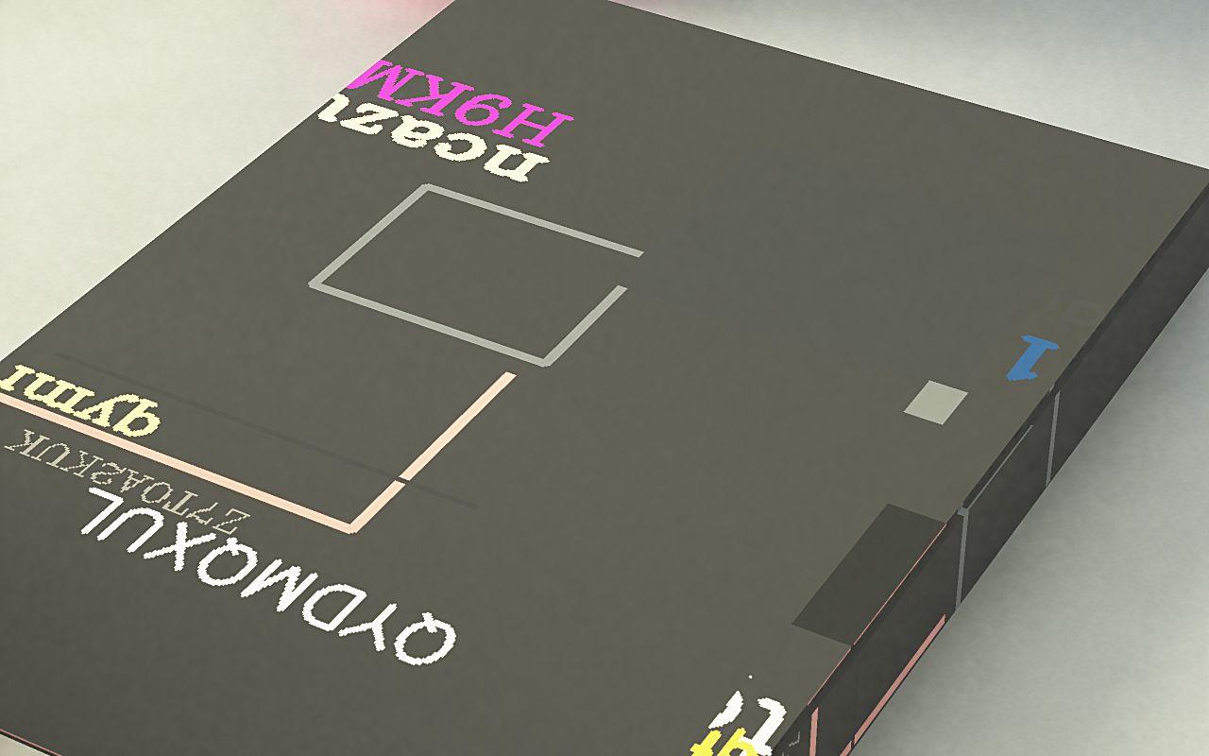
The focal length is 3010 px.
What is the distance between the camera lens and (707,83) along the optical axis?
0.52m

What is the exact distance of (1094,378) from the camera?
46.8 cm

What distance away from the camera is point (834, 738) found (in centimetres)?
40.6

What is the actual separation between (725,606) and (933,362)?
0.07m

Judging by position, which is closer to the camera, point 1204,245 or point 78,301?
point 78,301

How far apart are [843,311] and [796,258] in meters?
0.02

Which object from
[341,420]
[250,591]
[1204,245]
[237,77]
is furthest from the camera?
[237,77]

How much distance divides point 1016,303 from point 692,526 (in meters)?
0.08

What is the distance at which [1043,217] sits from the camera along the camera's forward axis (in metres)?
0.49

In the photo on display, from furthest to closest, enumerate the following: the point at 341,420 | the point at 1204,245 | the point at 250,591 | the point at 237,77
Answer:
the point at 237,77 → the point at 1204,245 → the point at 341,420 → the point at 250,591

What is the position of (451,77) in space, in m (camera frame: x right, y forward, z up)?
(-0.027, 0.525, 0.052)

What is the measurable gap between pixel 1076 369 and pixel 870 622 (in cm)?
7.0

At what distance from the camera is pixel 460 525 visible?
1.394 feet

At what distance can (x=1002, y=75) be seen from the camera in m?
0.56

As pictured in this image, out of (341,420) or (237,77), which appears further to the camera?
(237,77)

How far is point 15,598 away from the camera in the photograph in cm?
41.2

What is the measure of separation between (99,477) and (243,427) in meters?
0.02

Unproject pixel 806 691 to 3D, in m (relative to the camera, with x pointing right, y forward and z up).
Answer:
(0.027, 0.397, -0.041)

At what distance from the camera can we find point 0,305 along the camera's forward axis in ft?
1.65

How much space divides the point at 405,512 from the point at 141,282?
0.241 ft

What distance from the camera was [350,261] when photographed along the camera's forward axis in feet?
1.57

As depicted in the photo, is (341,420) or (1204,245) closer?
(341,420)

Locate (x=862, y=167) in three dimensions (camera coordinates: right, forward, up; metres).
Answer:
(0.043, 0.501, 0.035)
